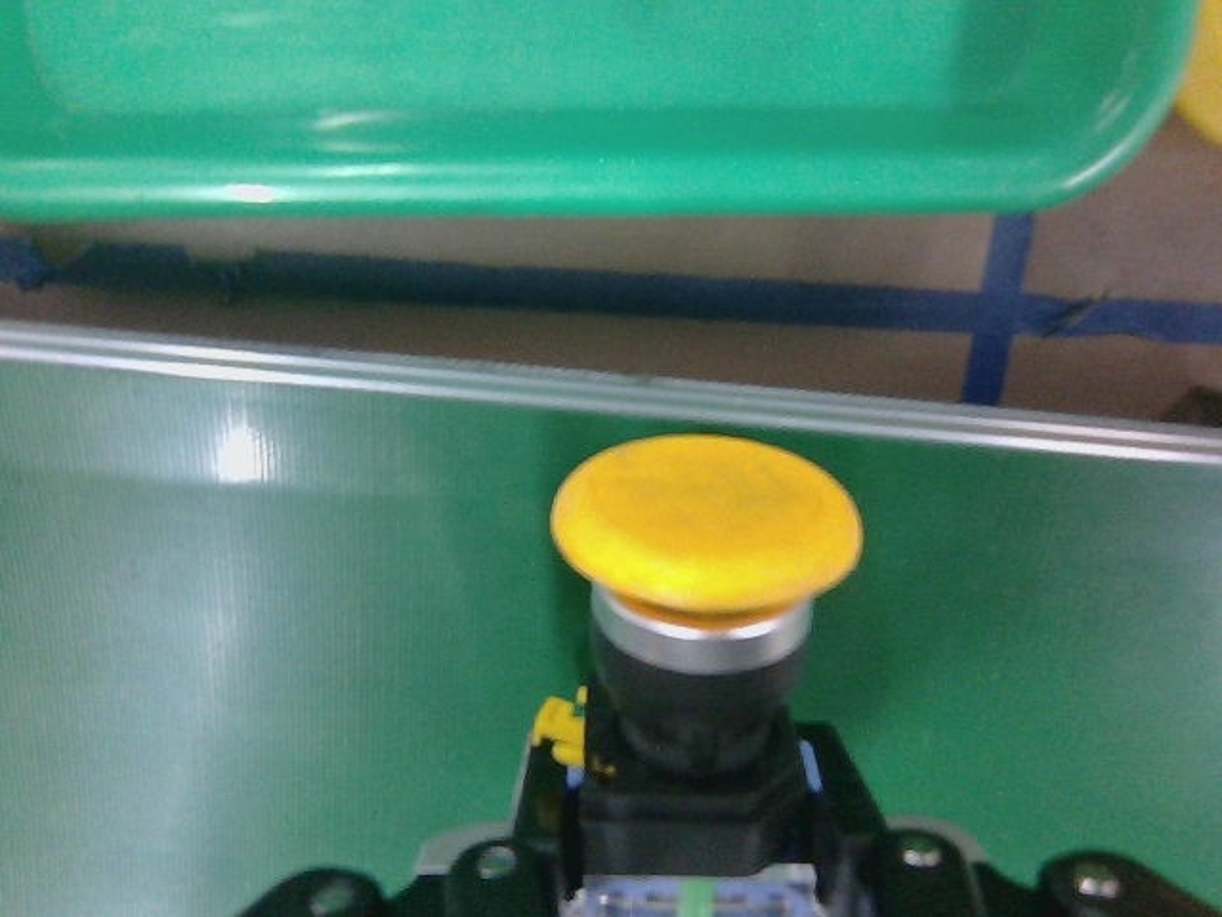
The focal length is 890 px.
Give your best guess for how wide the yellow button located at (711, 526) is. Use cm. -> About 4.4 centimeters
